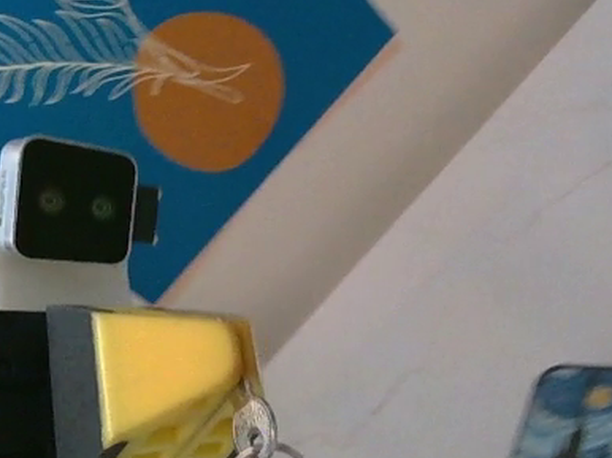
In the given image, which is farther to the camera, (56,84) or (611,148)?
(56,84)

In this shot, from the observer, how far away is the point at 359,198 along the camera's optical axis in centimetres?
74.2

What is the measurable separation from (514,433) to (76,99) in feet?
1.66

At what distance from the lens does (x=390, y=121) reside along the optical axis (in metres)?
0.73

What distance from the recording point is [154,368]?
0.495 feet

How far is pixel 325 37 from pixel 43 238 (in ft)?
1.73

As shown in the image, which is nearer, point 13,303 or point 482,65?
point 13,303

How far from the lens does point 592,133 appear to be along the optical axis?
1.823ft

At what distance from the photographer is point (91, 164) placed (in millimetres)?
220

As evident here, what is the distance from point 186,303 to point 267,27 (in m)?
0.32

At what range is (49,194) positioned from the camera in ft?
0.69

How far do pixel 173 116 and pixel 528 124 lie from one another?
364 millimetres

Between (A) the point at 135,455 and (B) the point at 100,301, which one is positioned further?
(B) the point at 100,301

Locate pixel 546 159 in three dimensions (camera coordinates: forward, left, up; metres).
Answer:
(0.579, -0.222, 0.064)

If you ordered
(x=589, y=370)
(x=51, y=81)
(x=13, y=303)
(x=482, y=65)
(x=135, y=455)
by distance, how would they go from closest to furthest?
1. (x=135, y=455)
2. (x=13, y=303)
3. (x=589, y=370)
4. (x=51, y=81)
5. (x=482, y=65)

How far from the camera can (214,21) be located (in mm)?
647

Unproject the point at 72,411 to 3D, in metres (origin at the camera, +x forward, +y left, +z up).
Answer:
(0.167, 0.064, -0.050)

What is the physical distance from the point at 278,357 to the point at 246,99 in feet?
0.94

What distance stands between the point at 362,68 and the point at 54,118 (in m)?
0.33

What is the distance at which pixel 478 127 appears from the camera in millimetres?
754

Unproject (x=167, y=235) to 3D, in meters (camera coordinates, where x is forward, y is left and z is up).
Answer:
(0.694, 0.154, -0.008)

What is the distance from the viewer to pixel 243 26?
0.66 m

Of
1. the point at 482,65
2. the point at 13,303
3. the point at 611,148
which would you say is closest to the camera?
the point at 13,303
